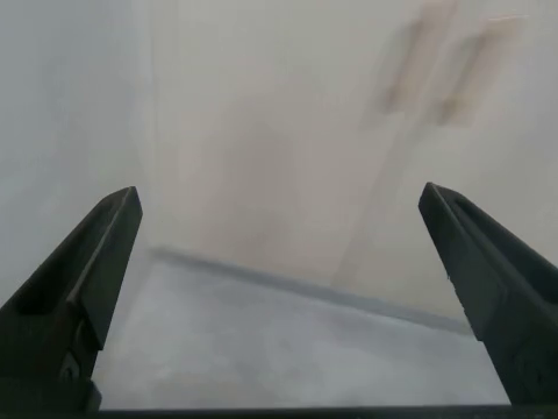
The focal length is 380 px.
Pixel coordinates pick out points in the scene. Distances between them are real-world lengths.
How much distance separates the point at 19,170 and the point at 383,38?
468mm

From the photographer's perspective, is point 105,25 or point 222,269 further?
point 222,269

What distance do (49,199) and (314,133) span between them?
38.5 cm

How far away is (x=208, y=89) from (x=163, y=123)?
104mm

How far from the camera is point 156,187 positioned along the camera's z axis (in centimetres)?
70.2

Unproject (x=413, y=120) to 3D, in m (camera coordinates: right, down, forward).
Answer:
(0.194, -0.129, 0.563)

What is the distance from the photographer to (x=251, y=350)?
830 mm

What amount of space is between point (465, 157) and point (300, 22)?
32.0cm

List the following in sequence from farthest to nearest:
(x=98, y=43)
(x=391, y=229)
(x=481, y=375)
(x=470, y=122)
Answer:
(x=481, y=375), (x=391, y=229), (x=470, y=122), (x=98, y=43)

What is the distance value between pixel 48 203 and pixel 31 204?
2.3cm

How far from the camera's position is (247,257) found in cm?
79.1

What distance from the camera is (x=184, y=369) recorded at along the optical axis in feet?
2.544

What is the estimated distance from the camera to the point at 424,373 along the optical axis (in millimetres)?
872

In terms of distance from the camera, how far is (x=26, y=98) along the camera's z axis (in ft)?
1.233

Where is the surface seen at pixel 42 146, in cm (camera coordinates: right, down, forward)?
(-27.4, -7.3, 41.5)

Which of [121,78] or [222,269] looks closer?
[121,78]

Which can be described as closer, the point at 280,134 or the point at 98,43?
the point at 98,43

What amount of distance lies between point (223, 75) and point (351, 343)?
26.02 inches

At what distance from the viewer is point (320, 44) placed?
0.511 metres

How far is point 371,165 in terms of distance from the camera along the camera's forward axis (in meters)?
0.619

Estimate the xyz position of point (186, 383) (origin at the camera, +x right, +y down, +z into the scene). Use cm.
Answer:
(-19.2, 35.8, 75.5)

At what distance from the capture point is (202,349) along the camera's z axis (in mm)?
812

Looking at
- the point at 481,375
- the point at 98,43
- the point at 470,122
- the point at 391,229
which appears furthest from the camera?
the point at 481,375
